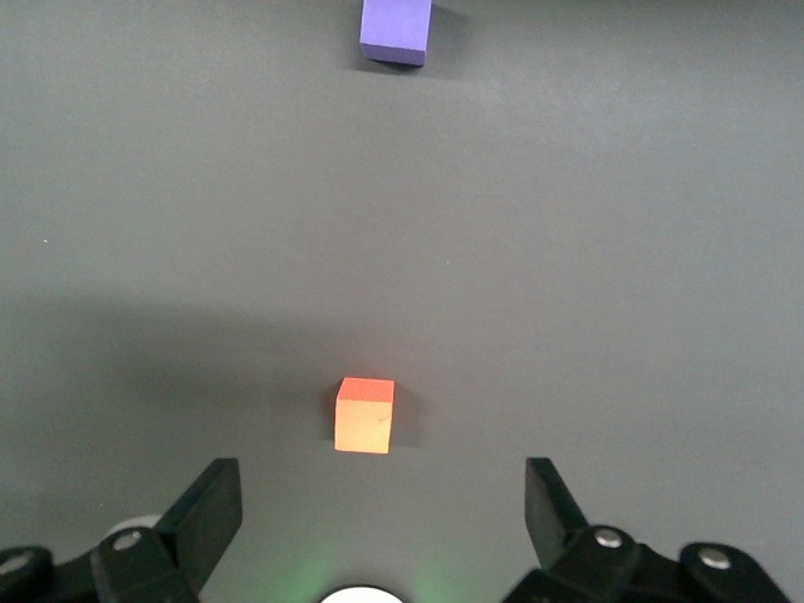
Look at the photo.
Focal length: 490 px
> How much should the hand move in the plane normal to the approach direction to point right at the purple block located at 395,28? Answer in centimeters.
To line the gripper up with the purple block located at 395,28 in its own frame, it should move 0.4 centimeters to the right and 27.6 centimeters up.
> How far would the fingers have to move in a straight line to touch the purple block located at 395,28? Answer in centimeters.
The gap from the gripper tips to the purple block located at 395,28 is around 41.5 centimeters.
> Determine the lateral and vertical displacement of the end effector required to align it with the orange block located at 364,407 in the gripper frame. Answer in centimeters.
The in-plane displacement from the gripper axis to the orange block located at 364,407 amounts to 3.0 centimeters to the left and 9.5 centimeters down.
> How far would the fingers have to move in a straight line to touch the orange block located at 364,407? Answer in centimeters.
The gap from the gripper tips to the orange block located at 364,407 is around 37.0 centimeters.
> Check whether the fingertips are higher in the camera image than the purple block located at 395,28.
No.
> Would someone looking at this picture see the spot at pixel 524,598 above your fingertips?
No.
